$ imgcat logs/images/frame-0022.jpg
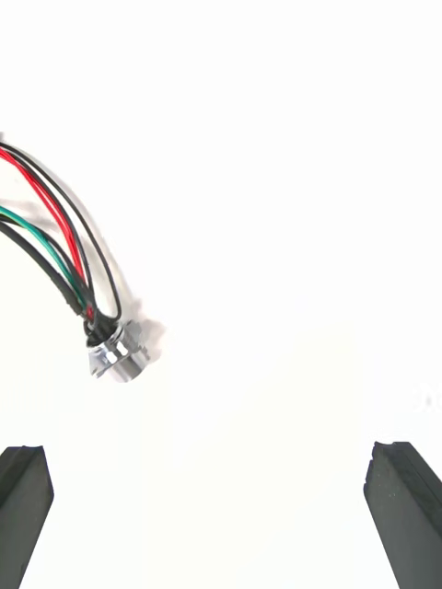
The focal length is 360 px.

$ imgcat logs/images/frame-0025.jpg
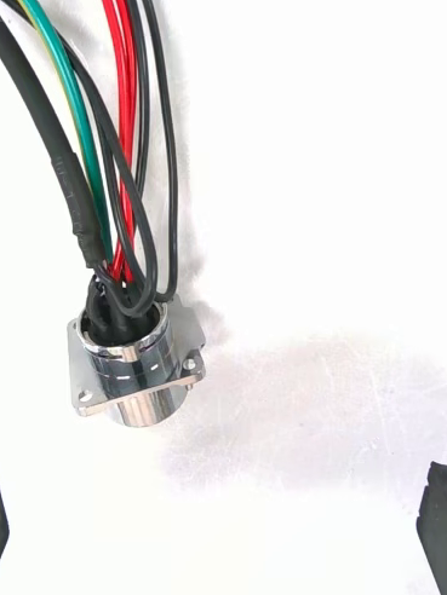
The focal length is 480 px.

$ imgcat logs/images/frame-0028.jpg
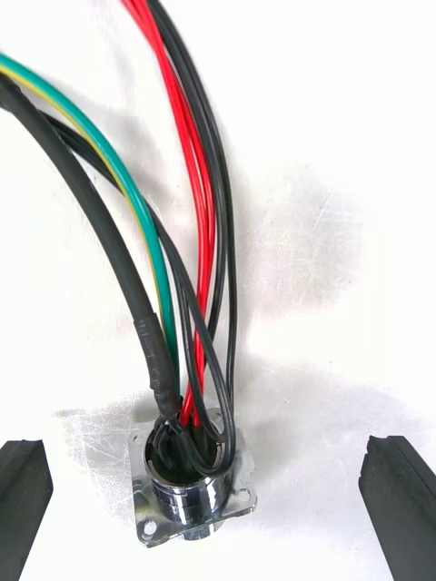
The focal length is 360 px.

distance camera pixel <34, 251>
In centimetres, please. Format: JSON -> {"estimate_cm": 9.3}
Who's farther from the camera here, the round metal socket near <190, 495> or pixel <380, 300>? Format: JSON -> {"estimate": "pixel <380, 300>"}
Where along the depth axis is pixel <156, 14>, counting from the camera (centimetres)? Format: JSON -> {"estimate_cm": 8.1}
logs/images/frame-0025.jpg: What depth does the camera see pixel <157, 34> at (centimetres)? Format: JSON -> {"estimate_cm": 10.5}
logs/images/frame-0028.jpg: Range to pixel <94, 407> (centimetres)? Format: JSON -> {"estimate_cm": 10.7}
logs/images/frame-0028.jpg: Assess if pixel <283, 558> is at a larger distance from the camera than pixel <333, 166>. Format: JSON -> {"estimate": true}
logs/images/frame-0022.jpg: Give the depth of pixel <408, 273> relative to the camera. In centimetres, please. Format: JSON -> {"estimate_cm": 22.4}
